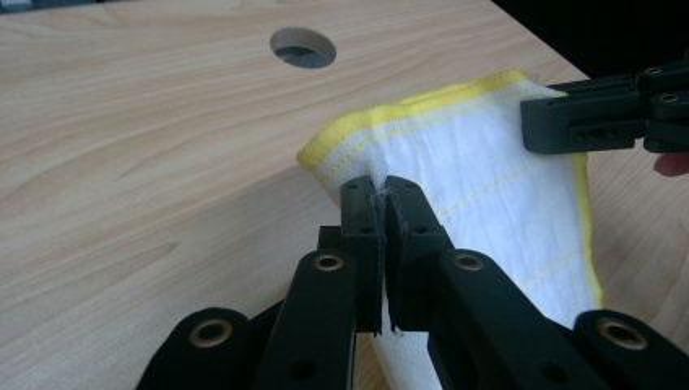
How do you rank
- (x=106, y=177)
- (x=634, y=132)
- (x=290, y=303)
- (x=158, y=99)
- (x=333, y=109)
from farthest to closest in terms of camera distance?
(x=333, y=109) → (x=158, y=99) → (x=106, y=177) → (x=634, y=132) → (x=290, y=303)

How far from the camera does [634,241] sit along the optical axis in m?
0.234

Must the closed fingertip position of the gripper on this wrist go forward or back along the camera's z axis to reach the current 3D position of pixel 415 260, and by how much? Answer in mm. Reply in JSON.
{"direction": "back", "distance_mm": 35}

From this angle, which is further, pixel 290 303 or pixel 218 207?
pixel 218 207

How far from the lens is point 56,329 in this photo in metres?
0.134

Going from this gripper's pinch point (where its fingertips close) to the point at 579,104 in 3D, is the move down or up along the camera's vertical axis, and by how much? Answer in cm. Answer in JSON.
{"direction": "up", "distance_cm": 3.8}

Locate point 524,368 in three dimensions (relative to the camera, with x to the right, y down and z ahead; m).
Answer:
(0.024, 0.023, 0.047)

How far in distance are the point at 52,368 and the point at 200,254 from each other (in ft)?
0.210

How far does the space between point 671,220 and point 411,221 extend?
0.926 feet

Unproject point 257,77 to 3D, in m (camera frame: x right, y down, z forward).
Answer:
(-0.058, -0.079, 0.235)

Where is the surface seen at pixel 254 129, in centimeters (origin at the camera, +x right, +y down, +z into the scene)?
(-5.4, -4.0, 21.1)

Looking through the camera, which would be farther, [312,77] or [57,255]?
[312,77]

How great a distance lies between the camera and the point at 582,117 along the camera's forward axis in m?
0.140

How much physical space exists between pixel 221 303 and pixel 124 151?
0.318 feet

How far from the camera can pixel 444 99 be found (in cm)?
14.0

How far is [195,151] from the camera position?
0.632 ft

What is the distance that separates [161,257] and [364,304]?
11.7cm

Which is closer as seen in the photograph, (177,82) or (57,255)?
(57,255)

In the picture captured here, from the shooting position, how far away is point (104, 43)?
0.221 m

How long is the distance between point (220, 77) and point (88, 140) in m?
0.085

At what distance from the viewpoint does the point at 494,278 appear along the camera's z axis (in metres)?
0.066

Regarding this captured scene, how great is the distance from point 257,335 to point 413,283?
0.035 m

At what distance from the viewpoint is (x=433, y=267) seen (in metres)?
0.074

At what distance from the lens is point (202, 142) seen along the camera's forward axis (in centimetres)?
19.7

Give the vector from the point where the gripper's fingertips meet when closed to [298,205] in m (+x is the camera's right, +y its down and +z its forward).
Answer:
(-0.035, 0.003, 0.077)

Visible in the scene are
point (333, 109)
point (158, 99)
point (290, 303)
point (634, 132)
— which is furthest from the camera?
point (333, 109)

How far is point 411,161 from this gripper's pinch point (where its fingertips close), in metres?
0.019
